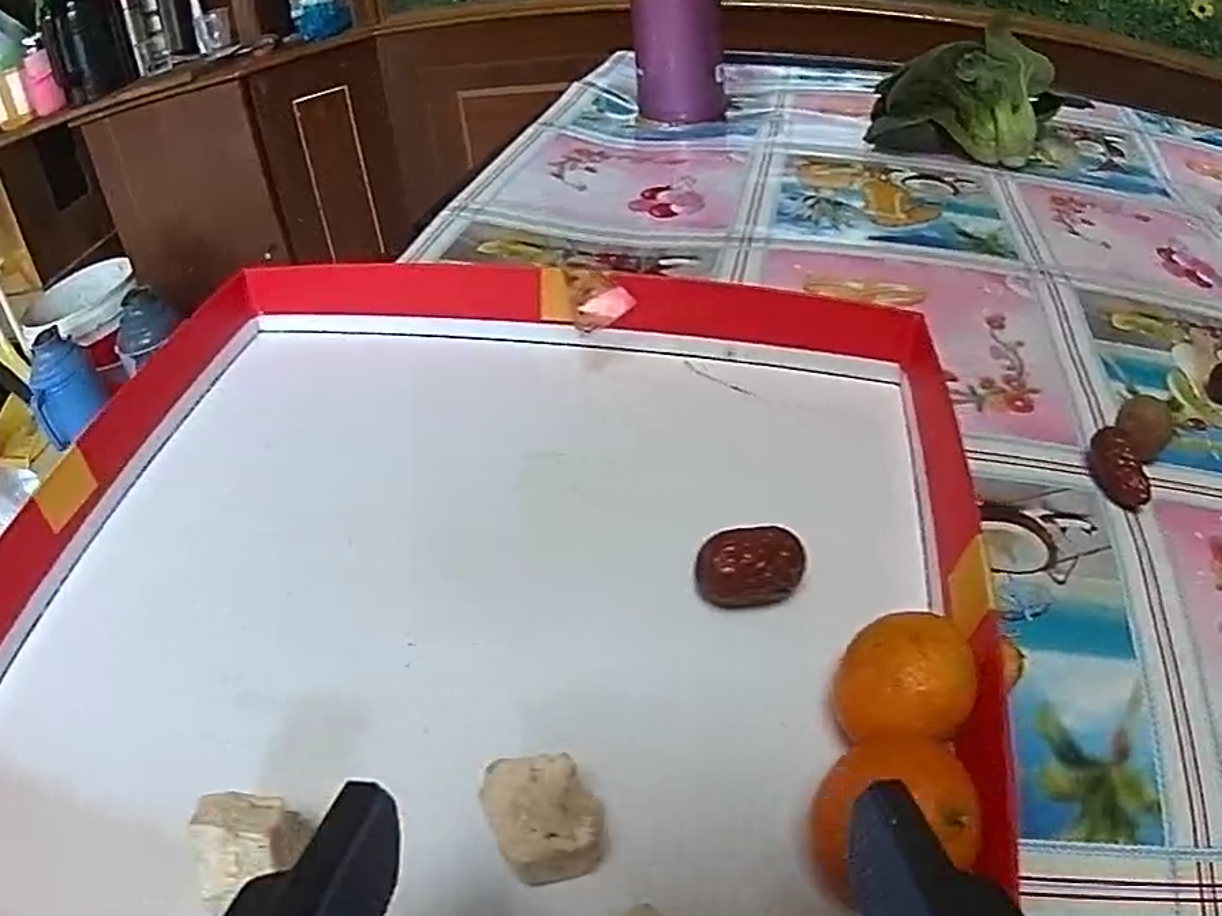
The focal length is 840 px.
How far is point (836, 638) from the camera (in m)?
0.20
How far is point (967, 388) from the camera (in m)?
0.28
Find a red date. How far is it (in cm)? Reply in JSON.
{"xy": [752, 567], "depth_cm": 20.1}
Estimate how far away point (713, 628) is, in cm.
20.6
